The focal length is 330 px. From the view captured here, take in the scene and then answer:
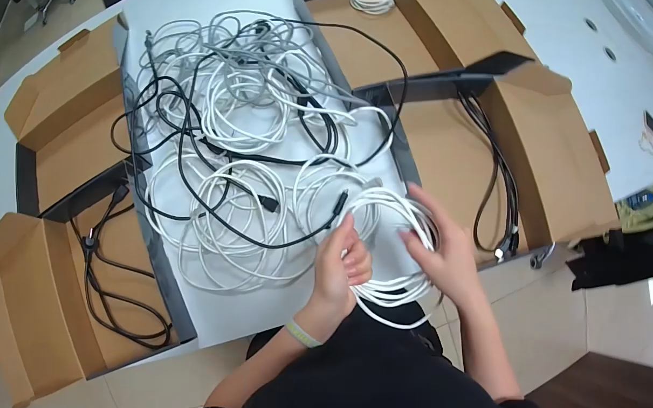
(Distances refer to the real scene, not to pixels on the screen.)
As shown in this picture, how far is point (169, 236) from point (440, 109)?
0.57 metres

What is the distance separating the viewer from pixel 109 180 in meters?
0.54

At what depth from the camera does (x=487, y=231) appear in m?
0.56

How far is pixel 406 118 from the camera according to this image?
634 mm

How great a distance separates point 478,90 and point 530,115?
122 millimetres

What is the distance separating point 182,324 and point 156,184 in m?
0.27

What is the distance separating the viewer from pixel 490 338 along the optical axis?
0.33 meters

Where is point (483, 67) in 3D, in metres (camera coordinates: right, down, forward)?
(0.312, -0.287, 0.578)

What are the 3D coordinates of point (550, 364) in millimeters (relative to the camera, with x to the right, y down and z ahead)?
(1080, 705, 1164)

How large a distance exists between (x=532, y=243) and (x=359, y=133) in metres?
0.40

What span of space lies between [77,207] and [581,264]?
1.51 meters

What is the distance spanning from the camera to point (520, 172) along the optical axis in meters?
0.56

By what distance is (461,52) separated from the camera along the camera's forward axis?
1.865 feet

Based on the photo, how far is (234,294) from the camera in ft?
1.75

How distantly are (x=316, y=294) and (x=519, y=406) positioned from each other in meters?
0.28

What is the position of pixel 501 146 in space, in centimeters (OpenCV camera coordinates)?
(34.8, -12.7, 59.4)

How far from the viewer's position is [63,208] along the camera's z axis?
1.677 ft

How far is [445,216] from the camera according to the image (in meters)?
0.34
